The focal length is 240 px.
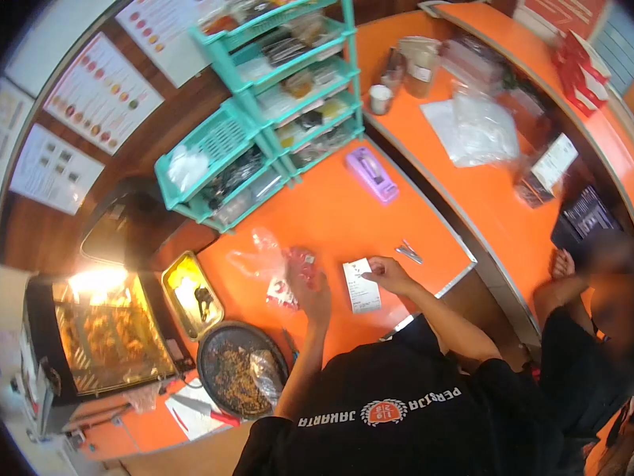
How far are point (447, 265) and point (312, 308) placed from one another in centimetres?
53.7

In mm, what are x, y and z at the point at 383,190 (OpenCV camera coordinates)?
(195, -142, 697)

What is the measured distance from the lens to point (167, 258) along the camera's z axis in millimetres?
894

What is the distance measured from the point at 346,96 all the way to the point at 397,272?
598 millimetres

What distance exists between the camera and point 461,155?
2.145 feet

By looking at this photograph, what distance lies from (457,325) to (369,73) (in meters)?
0.829

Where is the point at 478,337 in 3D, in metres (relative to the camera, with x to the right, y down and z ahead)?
(0.326, 0.201, 0.387)

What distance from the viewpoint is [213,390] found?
0.678 m

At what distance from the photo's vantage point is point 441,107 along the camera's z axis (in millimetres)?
695

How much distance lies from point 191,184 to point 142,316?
0.530 m

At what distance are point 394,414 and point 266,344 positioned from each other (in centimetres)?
52.5

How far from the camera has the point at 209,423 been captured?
2.209 ft

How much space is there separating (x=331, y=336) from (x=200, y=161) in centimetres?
61.3

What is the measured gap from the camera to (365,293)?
24.62 inches

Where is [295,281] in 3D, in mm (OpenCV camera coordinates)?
(-49, 99, 547)

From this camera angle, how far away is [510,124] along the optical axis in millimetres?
599

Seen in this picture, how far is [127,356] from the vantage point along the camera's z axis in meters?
0.516

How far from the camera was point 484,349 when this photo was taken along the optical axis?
0.362m
